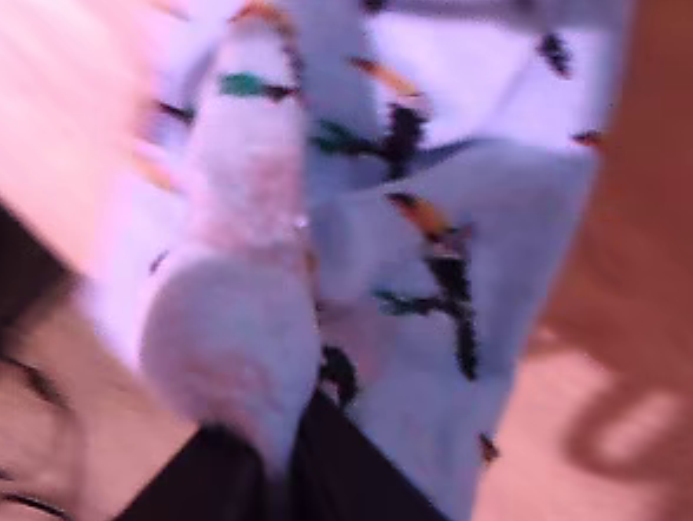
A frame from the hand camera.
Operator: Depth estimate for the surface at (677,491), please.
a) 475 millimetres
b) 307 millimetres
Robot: b) 307 millimetres
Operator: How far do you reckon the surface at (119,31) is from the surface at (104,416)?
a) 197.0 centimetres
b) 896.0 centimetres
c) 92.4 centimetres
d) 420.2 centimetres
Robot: c) 92.4 centimetres
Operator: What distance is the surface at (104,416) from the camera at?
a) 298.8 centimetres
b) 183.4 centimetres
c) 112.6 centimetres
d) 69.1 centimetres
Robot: c) 112.6 centimetres
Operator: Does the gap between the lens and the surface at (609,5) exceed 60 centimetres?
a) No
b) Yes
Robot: a) No
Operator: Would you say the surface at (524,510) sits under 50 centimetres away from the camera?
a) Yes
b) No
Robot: a) Yes
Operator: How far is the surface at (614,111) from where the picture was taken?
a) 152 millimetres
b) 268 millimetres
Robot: b) 268 millimetres
